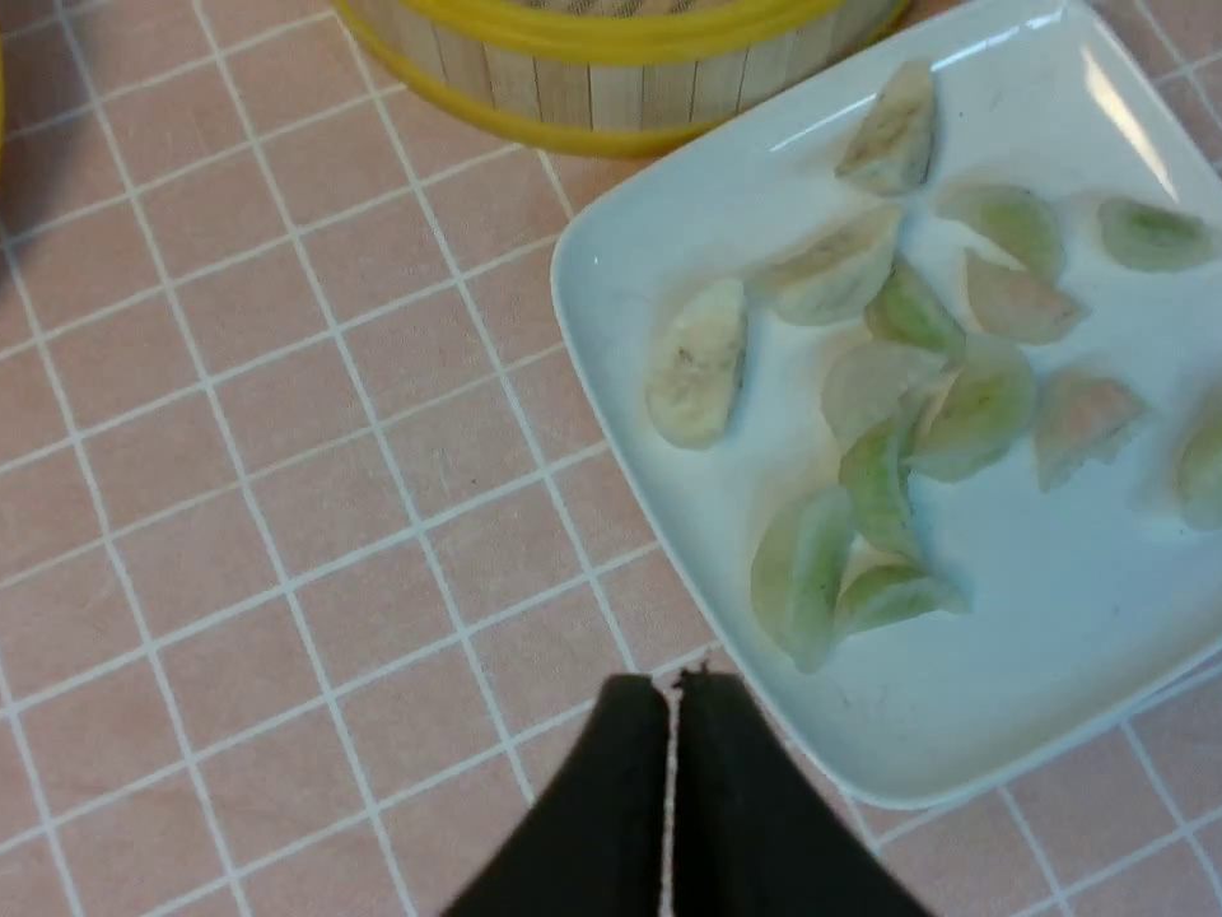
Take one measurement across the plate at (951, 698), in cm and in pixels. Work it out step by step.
Actual span ≈ 24.2 cm
Edges: (769, 101), (1159, 686)
Span in pixels = √((1159 - 769)² + (686 - 101)²) = 703 px
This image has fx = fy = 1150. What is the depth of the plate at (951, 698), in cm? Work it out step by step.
Distance = focal length · actual span / span in pixels = 1150 · 24.2 / 703 = 39.6 cm
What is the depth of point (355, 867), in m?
0.37
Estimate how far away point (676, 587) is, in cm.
39.5
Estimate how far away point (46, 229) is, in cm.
41.9
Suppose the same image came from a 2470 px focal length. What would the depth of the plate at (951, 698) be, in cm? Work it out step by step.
Distance = focal length · actual span / span in pixels = 2470 · 24.2 / 703 = 85.0 cm
